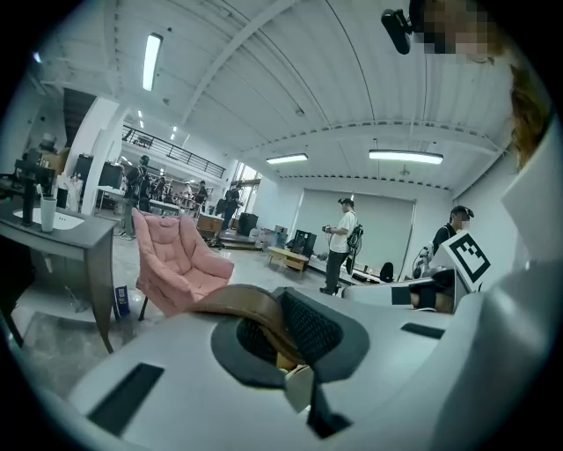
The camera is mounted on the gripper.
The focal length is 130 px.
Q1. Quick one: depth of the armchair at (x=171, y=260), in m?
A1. 0.88 metres

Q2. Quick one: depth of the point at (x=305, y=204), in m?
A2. 4.35 metres

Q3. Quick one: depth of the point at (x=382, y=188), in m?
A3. 2.92 metres

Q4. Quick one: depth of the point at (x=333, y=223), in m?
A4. 3.76 metres

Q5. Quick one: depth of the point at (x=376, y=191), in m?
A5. 3.01 metres

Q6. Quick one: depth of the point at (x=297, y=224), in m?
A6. 4.42 metres

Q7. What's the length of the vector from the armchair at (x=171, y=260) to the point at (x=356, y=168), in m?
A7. 3.73 metres

